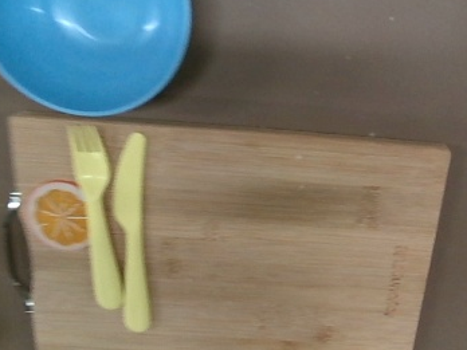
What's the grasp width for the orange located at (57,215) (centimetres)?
Approx. 4.7 centimetres.
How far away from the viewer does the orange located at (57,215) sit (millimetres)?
Approx. 402 millimetres.
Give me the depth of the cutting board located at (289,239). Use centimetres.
Approx. 41.6 centimetres.
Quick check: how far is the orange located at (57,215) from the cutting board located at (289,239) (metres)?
Approx. 0.181 metres.
